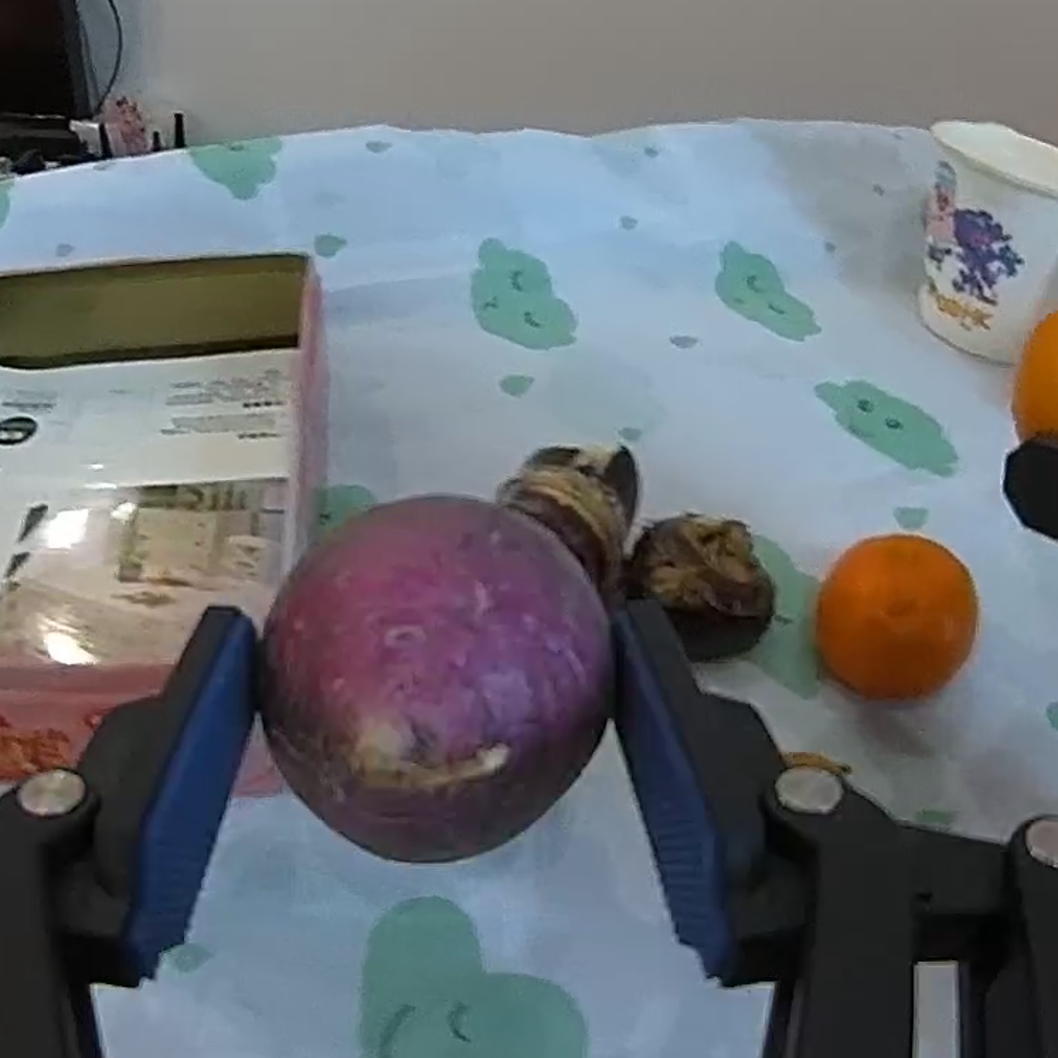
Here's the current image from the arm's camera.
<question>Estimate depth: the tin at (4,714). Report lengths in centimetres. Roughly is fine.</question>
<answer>I'd say 17 centimetres.</answer>
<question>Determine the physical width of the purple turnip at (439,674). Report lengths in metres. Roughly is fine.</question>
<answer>0.05 metres</answer>
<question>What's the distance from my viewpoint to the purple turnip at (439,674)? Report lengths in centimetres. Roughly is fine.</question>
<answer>Approximately 9 centimetres.</answer>
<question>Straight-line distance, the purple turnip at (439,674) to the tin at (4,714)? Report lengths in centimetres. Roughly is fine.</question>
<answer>About 13 centimetres.</answer>
